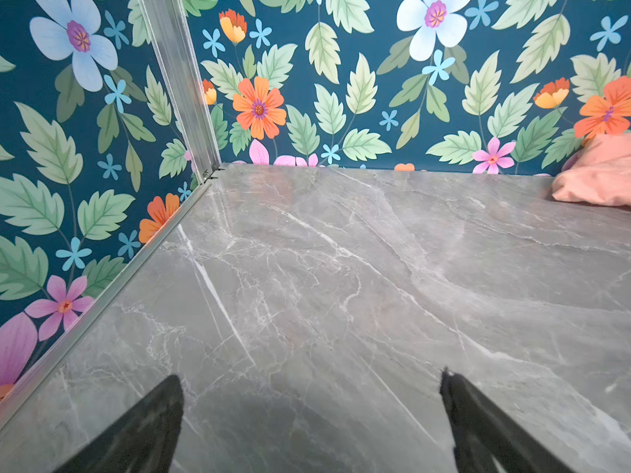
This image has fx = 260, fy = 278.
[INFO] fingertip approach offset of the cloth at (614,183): 0.230m
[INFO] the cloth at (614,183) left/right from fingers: right 0.342m
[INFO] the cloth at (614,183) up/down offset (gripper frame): up 0.007m
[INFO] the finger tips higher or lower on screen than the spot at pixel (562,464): higher
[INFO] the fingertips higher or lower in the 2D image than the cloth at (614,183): lower
